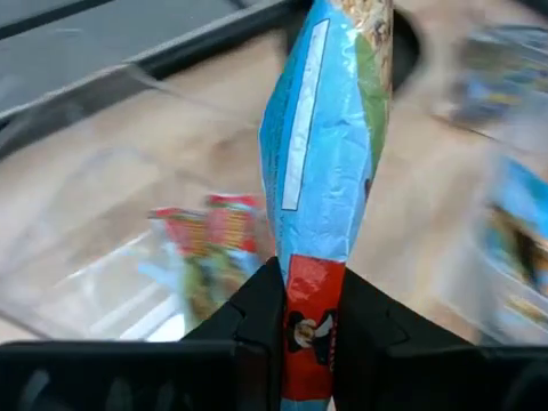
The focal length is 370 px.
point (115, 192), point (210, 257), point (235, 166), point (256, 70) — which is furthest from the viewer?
point (256, 70)

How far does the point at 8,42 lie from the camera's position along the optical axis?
364 millimetres

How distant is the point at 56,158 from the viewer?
0.310m

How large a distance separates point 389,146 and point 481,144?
0.108m

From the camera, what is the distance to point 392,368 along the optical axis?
0.054 m

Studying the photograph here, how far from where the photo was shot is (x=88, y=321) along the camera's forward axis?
252 mm

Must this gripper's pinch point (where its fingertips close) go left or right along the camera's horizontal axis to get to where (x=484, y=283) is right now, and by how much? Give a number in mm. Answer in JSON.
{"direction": "right", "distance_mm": 168}

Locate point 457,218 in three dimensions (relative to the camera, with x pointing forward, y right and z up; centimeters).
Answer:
(34.4, 17.0, -1.2)

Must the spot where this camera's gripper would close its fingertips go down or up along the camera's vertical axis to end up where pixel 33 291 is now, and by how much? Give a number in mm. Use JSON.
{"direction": "down", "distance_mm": 41}

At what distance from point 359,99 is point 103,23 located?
419mm

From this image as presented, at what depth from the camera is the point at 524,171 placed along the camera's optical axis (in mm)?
388

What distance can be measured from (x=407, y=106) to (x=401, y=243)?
0.561 feet

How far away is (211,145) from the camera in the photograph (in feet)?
1.121

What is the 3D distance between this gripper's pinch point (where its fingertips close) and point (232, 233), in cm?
17.9

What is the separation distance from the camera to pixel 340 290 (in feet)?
0.255

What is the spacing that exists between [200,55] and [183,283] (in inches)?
9.84

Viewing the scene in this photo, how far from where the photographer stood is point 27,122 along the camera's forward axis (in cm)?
32.0

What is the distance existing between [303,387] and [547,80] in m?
0.562

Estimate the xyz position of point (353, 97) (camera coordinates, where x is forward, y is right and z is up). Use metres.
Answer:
(0.077, 0.016, 0.022)

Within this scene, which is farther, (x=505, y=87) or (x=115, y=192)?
(x=505, y=87)

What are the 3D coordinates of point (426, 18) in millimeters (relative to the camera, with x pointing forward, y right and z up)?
(503, 207, 254)

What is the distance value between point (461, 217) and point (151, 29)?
0.375 metres

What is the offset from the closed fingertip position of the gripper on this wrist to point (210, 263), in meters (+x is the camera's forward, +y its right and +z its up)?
(0.158, -0.055, -0.022)

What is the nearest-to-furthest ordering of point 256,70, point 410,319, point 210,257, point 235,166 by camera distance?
point 410,319 < point 210,257 < point 235,166 < point 256,70

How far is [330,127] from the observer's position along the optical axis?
0.076 meters

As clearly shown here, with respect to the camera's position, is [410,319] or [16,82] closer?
[410,319]
